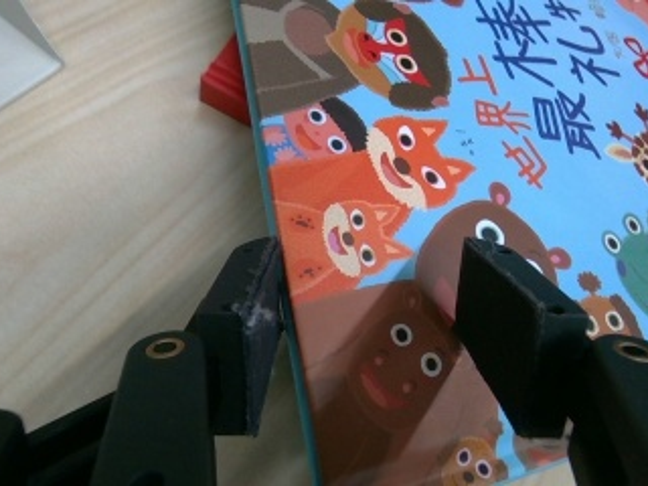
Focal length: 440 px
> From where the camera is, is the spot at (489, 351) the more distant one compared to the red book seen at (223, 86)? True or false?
false
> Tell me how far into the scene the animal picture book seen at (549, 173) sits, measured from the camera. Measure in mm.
approximately 139 millimetres
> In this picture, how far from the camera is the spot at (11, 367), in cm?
approximately 10.6 centimetres
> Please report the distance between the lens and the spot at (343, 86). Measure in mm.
approximately 126 millimetres
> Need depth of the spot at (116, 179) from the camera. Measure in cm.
approximately 13.0 centimetres
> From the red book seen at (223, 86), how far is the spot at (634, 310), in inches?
approximately 5.5 inches
